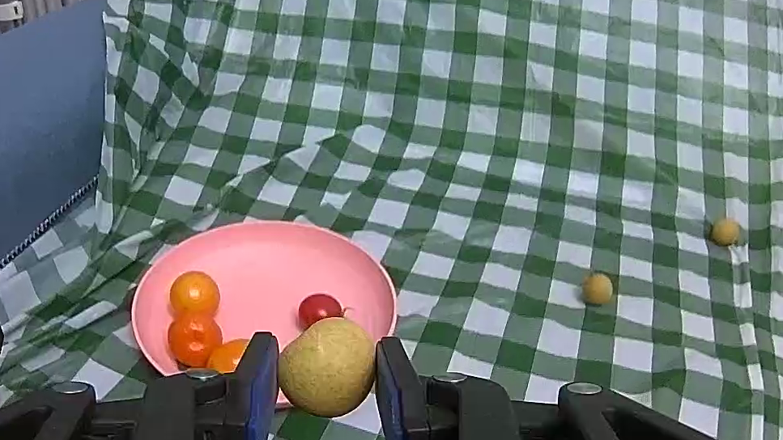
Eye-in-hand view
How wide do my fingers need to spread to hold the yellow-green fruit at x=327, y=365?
24 mm or so.
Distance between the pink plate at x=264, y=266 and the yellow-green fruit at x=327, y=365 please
Looks like 377 mm.
